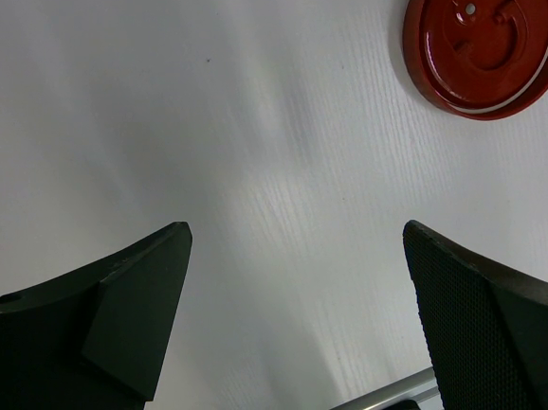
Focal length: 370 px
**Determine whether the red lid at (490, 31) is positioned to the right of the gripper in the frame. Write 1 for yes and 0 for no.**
1

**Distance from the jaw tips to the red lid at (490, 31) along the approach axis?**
15.9 cm.

